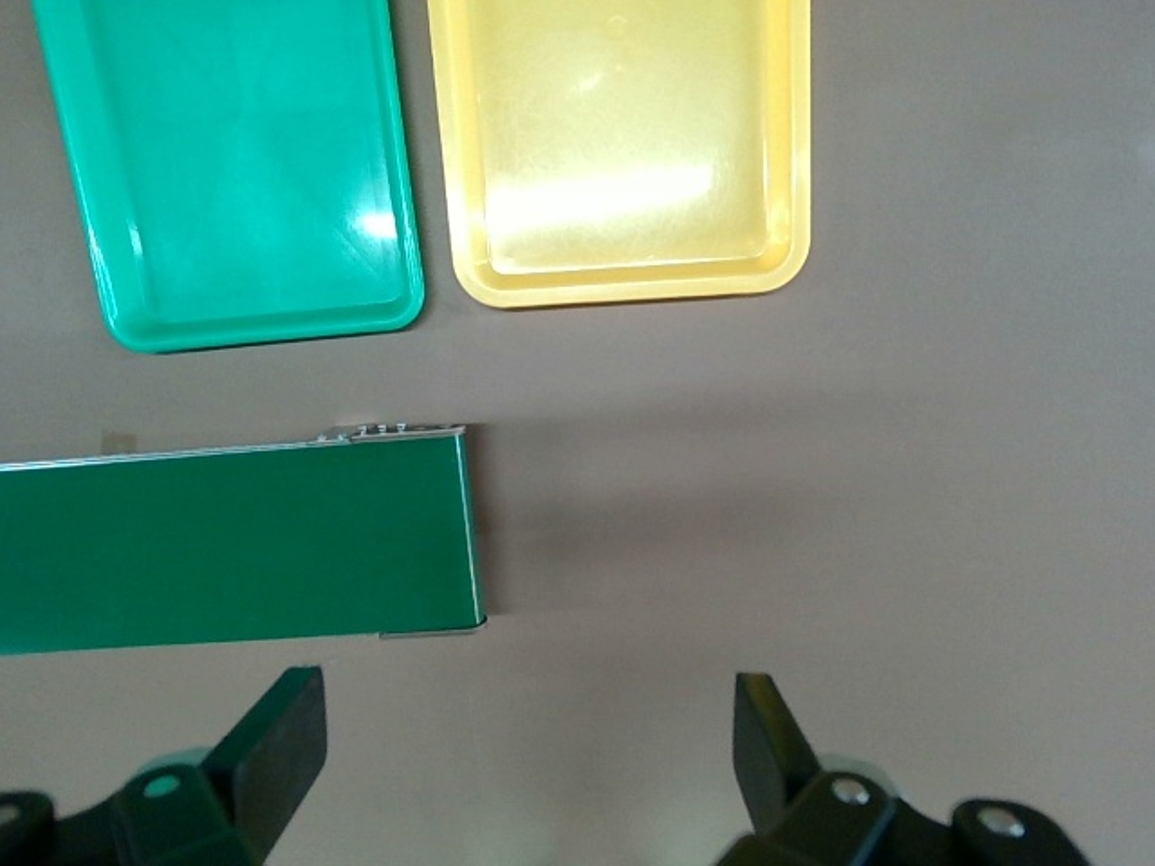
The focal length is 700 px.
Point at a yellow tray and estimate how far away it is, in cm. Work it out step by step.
Location: (627, 136)
Edge pixels: (444, 153), (809, 153)
Apparent size = 809 − 444 = 365 px
Real size ≈ 26.6 cm
Distance from the camera = focal length × real size / apparent size = 700 × 26.6 / 365 = 51.0 cm
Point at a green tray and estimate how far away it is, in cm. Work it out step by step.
Location: (235, 136)
Edge pixels: (74, 183), (403, 141)
Apparent size = √((403 − 74)² + (183 − 141)²) = 332 px
Real size ≈ 25.1 cm
Distance from the camera = focal length × real size / apparent size = 700 × 25.1 / 332 = 52.9 cm
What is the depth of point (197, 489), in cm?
51.6
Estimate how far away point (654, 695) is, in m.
0.617
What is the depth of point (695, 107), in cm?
52.0
